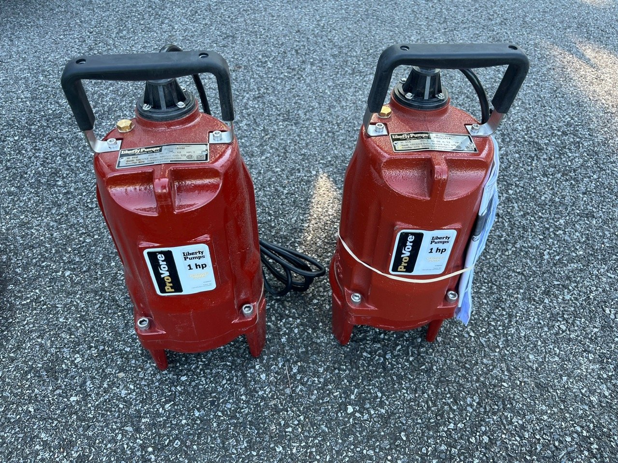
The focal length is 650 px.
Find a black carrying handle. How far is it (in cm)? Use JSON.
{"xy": [142, 73], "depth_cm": 71.6}
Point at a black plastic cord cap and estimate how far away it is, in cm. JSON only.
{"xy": [165, 101], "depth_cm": 76.8}
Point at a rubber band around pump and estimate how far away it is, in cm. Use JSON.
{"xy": [400, 277], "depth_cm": 87.4}
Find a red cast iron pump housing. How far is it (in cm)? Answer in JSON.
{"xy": [180, 205], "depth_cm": 73.7}
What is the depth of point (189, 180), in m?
0.75
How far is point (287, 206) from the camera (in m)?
1.26
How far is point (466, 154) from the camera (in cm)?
77.1
